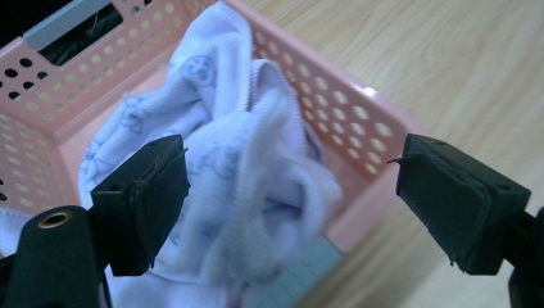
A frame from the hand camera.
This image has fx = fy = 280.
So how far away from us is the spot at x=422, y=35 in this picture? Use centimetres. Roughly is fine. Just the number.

24

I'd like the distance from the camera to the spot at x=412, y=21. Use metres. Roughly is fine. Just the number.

0.25

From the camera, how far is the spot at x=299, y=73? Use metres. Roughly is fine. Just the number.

0.17

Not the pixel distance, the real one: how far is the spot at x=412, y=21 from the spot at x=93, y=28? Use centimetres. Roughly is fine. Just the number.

31

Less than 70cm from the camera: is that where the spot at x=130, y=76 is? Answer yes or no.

Yes

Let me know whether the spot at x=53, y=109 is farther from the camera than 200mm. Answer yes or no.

Yes

